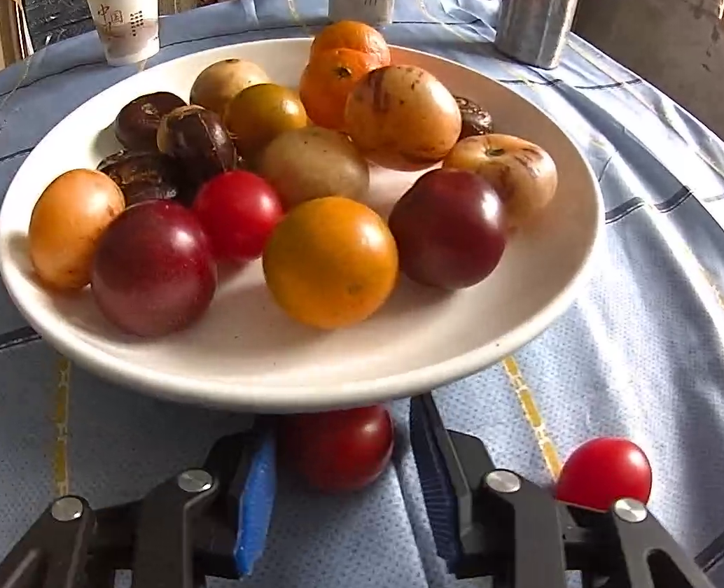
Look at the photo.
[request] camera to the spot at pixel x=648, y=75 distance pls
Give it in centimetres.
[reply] 114.8 centimetres
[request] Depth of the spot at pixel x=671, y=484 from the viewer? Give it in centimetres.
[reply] 11.7 centimetres
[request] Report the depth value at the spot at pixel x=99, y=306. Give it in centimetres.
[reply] 10.9 centimetres
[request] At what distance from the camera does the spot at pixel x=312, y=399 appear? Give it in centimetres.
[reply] 8.4 centimetres
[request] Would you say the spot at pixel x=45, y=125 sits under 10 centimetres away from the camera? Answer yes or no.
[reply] no
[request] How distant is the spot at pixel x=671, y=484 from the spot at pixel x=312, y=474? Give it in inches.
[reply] 5.1 inches
